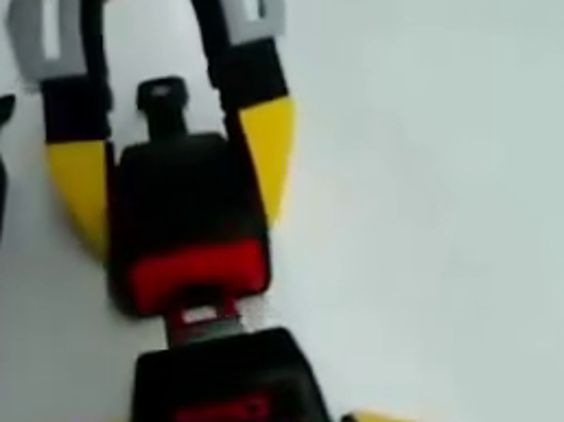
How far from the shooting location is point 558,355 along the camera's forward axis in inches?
5.69

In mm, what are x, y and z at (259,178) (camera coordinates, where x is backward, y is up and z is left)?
(-165, 12, 8)

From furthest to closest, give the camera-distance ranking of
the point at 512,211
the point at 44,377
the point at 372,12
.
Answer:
the point at 372,12
the point at 512,211
the point at 44,377

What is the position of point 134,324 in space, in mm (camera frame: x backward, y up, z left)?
(-149, -39, 50)

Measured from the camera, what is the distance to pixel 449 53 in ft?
1.016

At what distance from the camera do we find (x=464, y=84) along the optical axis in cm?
27.9

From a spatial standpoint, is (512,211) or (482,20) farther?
(482,20)

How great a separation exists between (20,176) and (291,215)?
13.5 centimetres

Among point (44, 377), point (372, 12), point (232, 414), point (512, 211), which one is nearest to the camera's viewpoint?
point (232, 414)

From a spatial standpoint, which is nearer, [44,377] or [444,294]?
[44,377]

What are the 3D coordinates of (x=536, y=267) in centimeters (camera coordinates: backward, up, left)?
(-17.4, -2.3, -10.9)

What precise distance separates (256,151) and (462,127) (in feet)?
0.452

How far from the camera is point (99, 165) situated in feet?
0.480

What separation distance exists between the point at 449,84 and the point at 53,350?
267 millimetres

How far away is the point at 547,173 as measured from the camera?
0.718 feet

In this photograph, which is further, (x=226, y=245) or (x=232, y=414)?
(x=226, y=245)

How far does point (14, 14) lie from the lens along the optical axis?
0.402 ft

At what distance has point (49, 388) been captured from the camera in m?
0.129

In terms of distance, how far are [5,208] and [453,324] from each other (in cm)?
19.6

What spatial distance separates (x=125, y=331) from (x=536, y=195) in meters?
0.197

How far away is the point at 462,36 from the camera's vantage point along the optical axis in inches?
13.21

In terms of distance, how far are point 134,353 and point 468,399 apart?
0.368ft

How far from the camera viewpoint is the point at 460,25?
0.354 meters
